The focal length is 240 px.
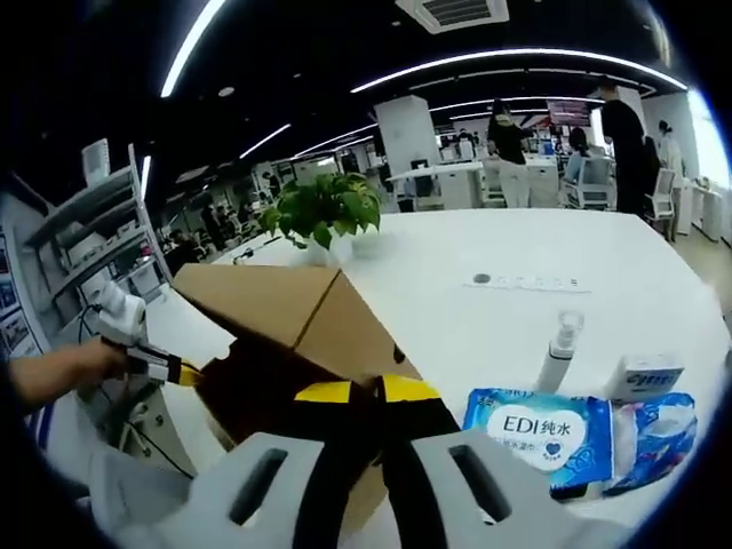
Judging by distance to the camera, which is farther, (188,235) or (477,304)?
(188,235)

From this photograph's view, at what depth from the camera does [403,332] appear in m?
0.400

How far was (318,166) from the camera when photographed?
18.201ft

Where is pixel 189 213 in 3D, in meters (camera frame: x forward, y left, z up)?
(4.516, 4.267, 1.364)

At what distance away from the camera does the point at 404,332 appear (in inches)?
15.72

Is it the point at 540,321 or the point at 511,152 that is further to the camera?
the point at 511,152

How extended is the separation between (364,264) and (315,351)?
2.042 ft

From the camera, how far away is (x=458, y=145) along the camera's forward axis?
178.57 inches

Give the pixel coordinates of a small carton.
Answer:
(645, 375)

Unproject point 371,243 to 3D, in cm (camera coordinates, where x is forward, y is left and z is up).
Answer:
(86.3, -1.4, 9.7)

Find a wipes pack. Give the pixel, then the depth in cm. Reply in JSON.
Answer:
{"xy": [538, 432], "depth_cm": 14.5}

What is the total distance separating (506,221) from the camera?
0.733 m

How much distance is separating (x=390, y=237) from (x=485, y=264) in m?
0.412

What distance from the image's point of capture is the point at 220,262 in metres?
1.307

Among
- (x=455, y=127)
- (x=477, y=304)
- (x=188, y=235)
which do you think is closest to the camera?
(x=477, y=304)

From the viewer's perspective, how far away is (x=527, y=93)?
355.2cm

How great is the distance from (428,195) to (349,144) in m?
2.617

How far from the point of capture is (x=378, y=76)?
3.147 m

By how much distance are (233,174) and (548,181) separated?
6287 millimetres

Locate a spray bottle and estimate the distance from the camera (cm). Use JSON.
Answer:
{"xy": [557, 349], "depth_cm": 17.1}
